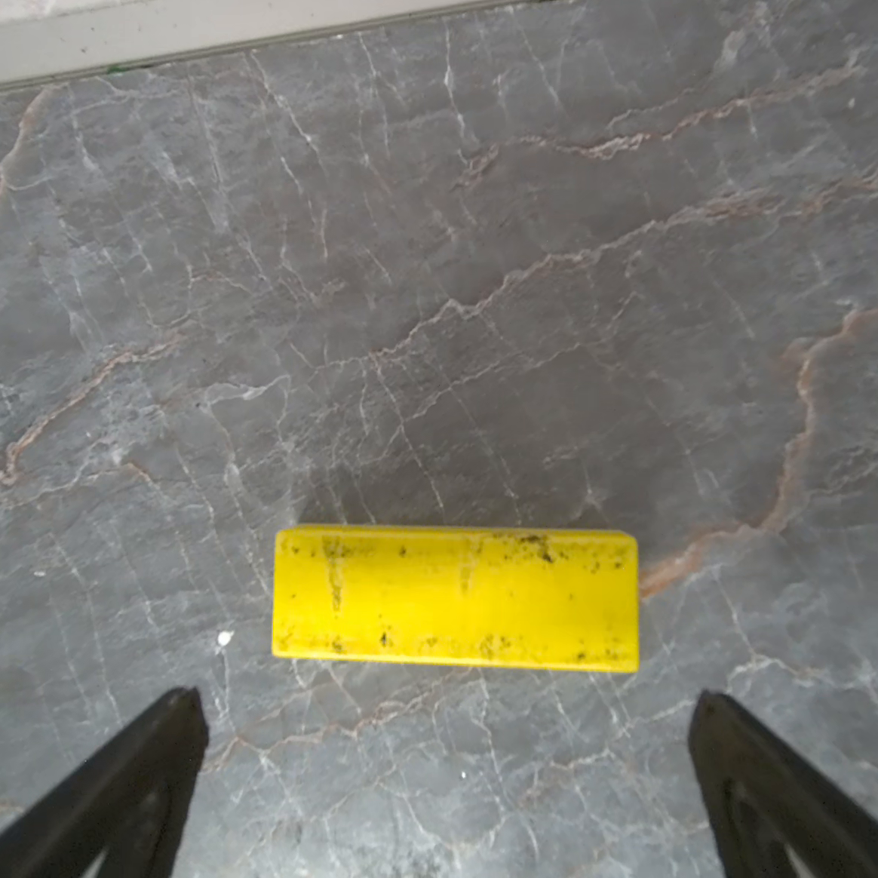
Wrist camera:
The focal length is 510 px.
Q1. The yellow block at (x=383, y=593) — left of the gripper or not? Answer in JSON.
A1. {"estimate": true}

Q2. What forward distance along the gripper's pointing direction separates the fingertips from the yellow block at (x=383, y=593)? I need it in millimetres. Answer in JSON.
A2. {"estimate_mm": 33}

